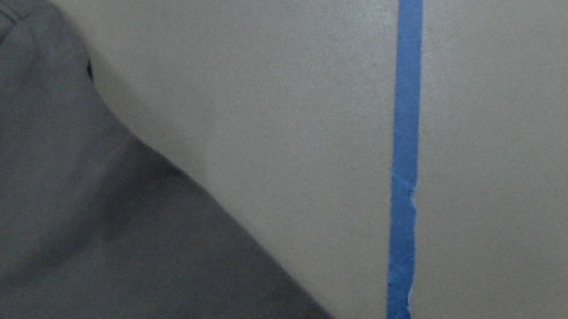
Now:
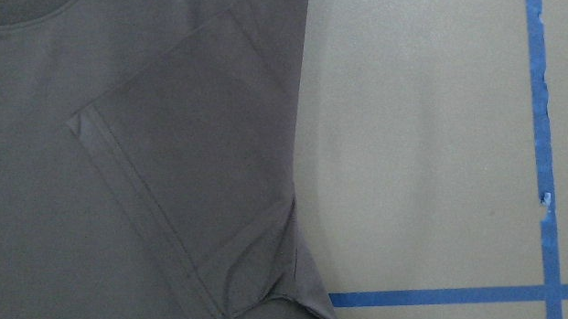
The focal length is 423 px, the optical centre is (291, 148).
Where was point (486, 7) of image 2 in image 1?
[329, 171]
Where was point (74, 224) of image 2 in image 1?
out of view
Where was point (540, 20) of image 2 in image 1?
[410, 205]
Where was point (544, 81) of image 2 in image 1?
[408, 309]
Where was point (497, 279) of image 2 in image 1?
out of view
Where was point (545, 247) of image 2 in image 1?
out of view
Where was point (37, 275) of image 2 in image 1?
out of view
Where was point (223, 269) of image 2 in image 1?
out of view
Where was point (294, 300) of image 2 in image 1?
out of view
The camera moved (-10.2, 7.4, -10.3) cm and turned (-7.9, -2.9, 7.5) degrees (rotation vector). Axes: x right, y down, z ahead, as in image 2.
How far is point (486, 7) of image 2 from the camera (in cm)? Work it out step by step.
Match in image 1: (329, 171)
Lens distortion: small
Corrected for the turn = (329, 171) rotated by (7.9, 2.9, -7.5) degrees = (350, 106)
Parallax in x = 350 - 486 = -136 px
Pixels from centre = 350 - 291 = 59 px
Depth = (focal length * move right - pixels from centre * move ahead) / parallax = (423 * (-10.2) - 59 * (-10.3)) / (-136) = (-4314.6 - (-607.7)) / (-136) = -3706.9 / (-136) = 27.3 cm
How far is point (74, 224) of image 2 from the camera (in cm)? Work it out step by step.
Match in image 1: out of view, so can't triangulate
Depth by eye: about 29.5 cm
